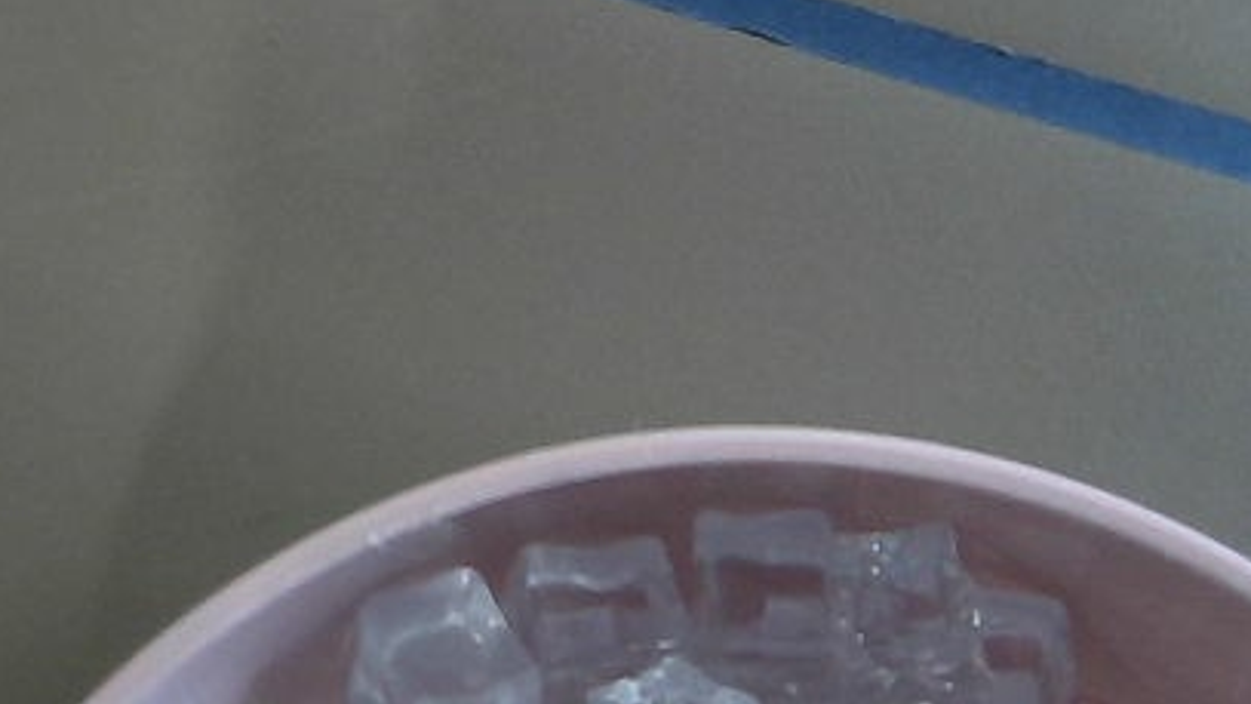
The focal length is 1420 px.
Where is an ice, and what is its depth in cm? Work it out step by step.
Pixel: (441, 684)
Edge pixels: (350, 692), (540, 703)
Span in the image = sqrt((540 - 350)^2 + (703 - 692)^2) = 190 px
Real span ≈ 2.8 cm
Depth = focal length * real span / span in the image = 1420 * 2.8 / 190 = 20.9 cm
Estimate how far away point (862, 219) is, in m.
0.24
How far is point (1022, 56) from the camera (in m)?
0.24
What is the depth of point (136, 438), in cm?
24.8
